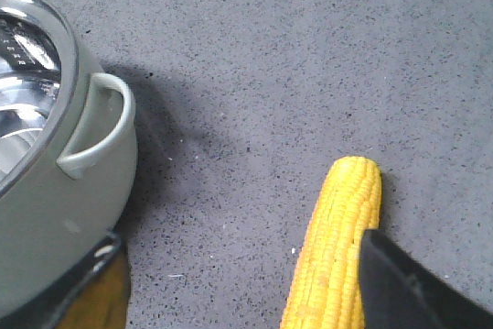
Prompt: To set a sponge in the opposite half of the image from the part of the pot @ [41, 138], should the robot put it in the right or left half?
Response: right

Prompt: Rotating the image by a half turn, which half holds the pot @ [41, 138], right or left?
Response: right

